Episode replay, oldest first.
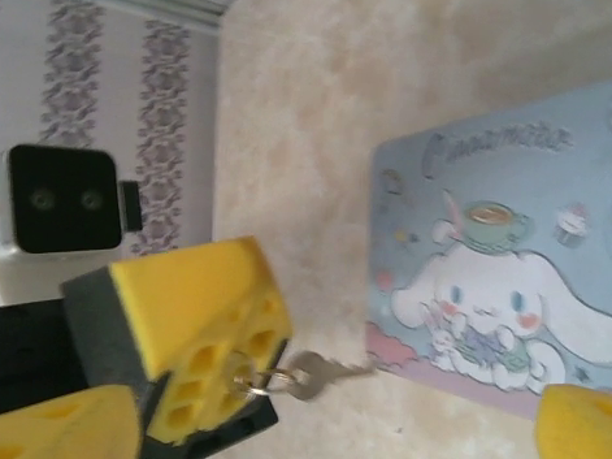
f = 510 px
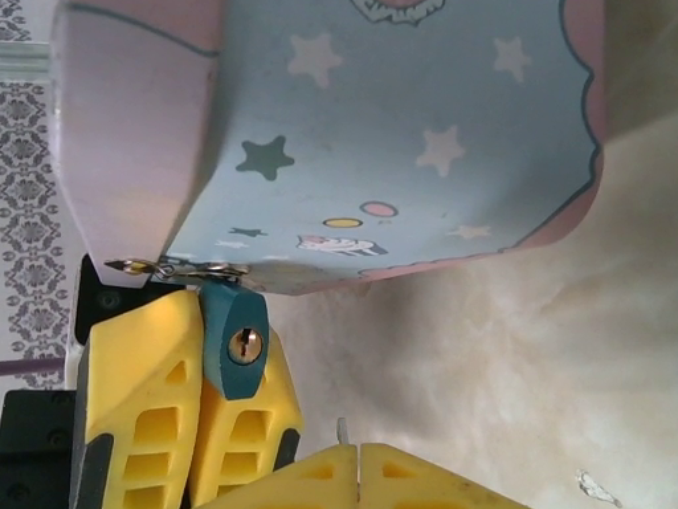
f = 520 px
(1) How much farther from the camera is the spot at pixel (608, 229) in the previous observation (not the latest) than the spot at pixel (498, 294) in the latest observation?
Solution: 2.5 centimetres
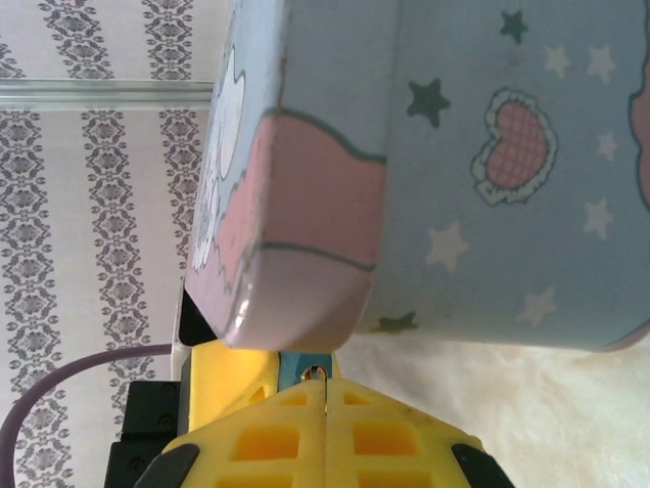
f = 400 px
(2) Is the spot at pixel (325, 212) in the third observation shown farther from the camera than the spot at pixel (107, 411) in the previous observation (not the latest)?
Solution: nope
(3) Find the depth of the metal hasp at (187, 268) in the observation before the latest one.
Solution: 11.9 centimetres
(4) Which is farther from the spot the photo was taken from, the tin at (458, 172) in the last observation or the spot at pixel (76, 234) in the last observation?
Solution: the spot at pixel (76, 234) in the last observation
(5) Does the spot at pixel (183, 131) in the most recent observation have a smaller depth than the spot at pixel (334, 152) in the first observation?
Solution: nope
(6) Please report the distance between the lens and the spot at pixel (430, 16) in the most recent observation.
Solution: 6.5 centimetres
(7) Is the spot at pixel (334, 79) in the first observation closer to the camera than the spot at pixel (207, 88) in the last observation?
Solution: yep
